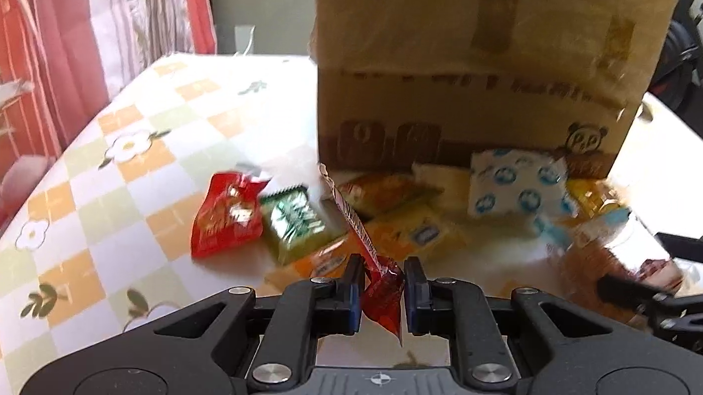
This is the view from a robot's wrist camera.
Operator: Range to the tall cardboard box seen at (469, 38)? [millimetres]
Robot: Around 242 mm
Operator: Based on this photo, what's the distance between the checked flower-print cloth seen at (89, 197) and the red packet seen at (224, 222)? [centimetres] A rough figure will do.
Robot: Around 16 cm
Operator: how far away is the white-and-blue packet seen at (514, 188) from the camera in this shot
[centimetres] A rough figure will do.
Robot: Around 25 cm
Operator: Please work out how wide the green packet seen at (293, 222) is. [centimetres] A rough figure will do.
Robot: Around 4 cm
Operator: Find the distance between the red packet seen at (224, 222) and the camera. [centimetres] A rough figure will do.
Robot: Around 24 cm
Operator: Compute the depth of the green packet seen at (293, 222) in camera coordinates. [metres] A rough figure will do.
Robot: Around 0.25 m
